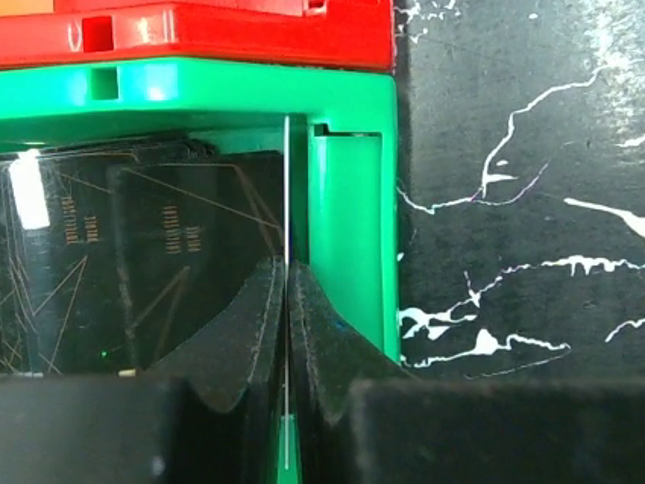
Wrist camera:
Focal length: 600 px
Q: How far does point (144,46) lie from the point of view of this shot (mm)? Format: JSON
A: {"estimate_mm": 114}
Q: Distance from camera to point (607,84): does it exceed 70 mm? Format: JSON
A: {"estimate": true}
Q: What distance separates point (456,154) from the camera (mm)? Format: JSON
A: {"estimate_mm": 185}
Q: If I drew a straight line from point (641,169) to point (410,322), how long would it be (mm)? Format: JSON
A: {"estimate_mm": 83}
